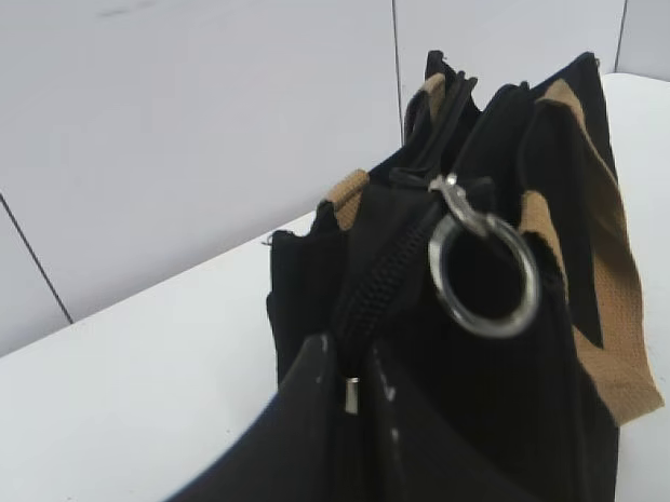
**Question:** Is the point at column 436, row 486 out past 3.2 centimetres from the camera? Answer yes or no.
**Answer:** yes

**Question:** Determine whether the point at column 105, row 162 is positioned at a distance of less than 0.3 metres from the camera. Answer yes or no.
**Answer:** no

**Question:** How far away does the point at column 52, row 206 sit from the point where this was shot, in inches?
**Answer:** It's roughly 17.3 inches from the lens.

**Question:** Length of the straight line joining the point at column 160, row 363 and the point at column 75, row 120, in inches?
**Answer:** That's roughly 8.4 inches.

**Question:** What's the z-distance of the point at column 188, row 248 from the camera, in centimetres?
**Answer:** It's roughly 48.1 centimetres from the lens.

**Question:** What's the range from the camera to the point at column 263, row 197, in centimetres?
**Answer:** Roughly 54.6 centimetres from the viewpoint.

